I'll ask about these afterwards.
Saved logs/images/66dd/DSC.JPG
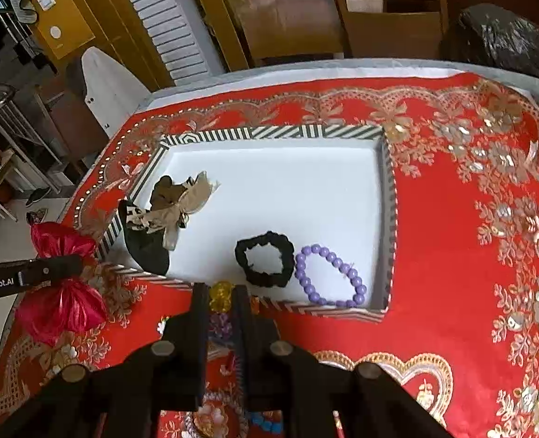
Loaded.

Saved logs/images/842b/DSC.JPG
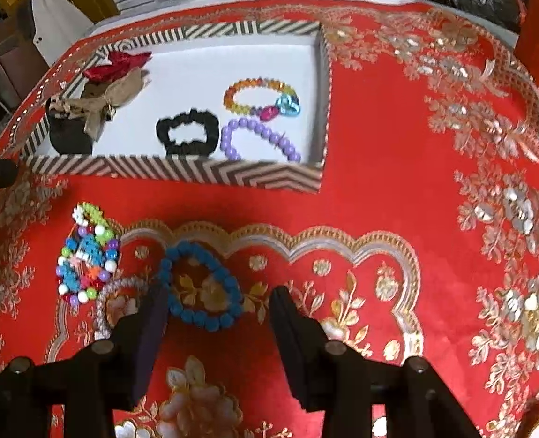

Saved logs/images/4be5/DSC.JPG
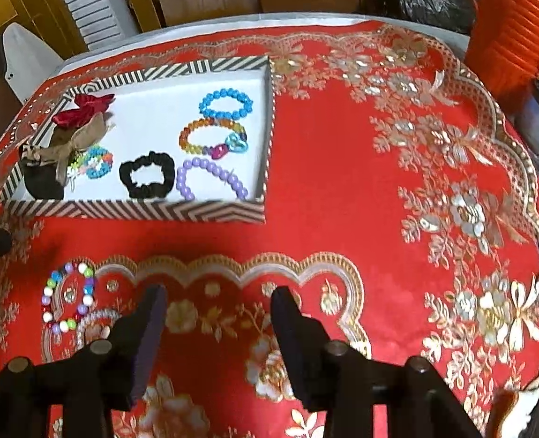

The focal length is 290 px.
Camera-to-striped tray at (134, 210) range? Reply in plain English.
The camera is separated from the striped tray at (134, 210) by 22.8 cm.
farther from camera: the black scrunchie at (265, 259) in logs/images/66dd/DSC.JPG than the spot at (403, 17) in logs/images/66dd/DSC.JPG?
No
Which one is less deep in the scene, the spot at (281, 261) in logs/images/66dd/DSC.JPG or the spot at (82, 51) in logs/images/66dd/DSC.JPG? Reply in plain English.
Comparing the spot at (281, 261) in logs/images/66dd/DSC.JPG with the spot at (82, 51) in logs/images/66dd/DSC.JPG, the nearer to the camera is the spot at (281, 261) in logs/images/66dd/DSC.JPG.
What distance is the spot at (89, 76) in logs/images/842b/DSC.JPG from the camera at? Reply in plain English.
Along the camera's viewing axis, the spot at (89, 76) in logs/images/842b/DSC.JPG is 26.0 cm out.
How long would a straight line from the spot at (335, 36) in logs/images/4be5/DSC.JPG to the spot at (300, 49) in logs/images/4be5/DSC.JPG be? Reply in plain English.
From the spot at (335, 36) in logs/images/4be5/DSC.JPG to the spot at (300, 49) in logs/images/4be5/DSC.JPG it is 8.6 cm.
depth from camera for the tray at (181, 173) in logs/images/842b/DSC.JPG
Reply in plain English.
The camera is separated from the tray at (181, 173) in logs/images/842b/DSC.JPG by 21.5 cm.
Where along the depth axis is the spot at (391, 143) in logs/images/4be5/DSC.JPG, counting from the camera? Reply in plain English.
The spot at (391, 143) in logs/images/4be5/DSC.JPG has a depth from the camera of 28.4 cm.
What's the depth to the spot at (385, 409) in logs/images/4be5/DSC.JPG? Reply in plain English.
The distance from the camera to the spot at (385, 409) in logs/images/4be5/DSC.JPG is 15.9 cm.
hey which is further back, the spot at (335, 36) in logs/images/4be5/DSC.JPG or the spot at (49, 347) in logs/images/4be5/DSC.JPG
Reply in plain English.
Of the spot at (335, 36) in logs/images/4be5/DSC.JPG and the spot at (49, 347) in logs/images/4be5/DSC.JPG, the one farther from the camera is the spot at (335, 36) in logs/images/4be5/DSC.JPG.
